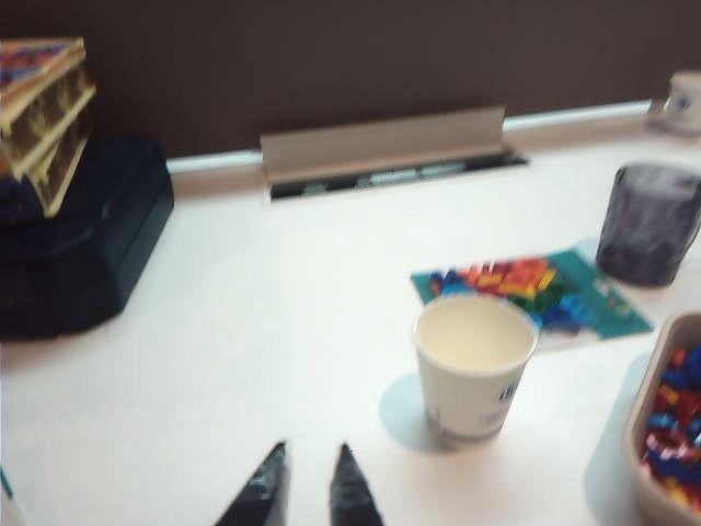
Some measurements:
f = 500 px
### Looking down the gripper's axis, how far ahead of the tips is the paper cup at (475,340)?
21.6cm.

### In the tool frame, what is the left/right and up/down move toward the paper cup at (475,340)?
Right 8.9cm, down 13.7cm.

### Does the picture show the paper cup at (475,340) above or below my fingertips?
Above.

